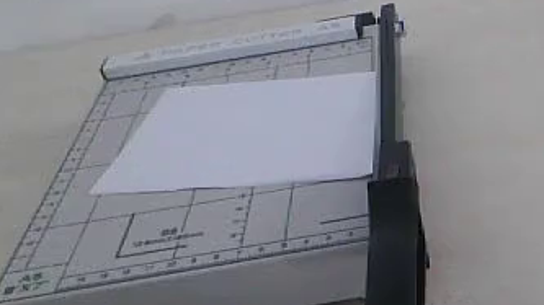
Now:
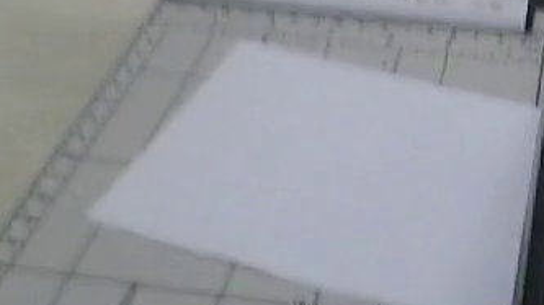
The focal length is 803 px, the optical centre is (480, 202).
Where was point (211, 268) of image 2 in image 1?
[180, 194]
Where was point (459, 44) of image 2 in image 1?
[316, 55]
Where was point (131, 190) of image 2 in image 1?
[115, 174]
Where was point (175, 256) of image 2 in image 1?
[155, 195]
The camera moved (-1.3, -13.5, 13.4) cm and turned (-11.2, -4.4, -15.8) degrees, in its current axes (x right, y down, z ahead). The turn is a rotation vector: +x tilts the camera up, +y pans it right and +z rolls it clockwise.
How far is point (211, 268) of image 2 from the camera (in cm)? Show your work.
Match in image 1: (180, 194)
Lens distortion: small
With the camera's turn undone = (180, 194) rotated by (11.2, 4.4, 15.8) degrees = (275, -36)
Disparity in y = -36 - 268 = -304 px
Pixels from centre = -36 - 202 = -238 px
Depth = (focal length * move down - pixels from centre * move ahead) / disparity = (803 * (-13.5) - (-238) * 13.4) / (-304) = (-10840.5 - (-3189.2)) / (-304) = -7651.3 / (-304) = 25.2 cm
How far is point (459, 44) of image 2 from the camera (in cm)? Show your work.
Match in image 1: (316, 55)
Lens distortion: small
With the camera's turn undone = (316, 55) rotated by (11.2, 4.4, 15.8) degrees = (441, -145)
Disparity in y = -145 - 44 = -189 px
Pixels from centre = -145 - 202 = -347 px
Depth = (focal length * move down - pixels from centre * move ahead) / disparity = (803 * (-13.5) - (-347) * 13.4) / (-189) = (-10840.5 - (-4649.8)) / (-189) = -6190.7 / (-189) = 32.8 cm
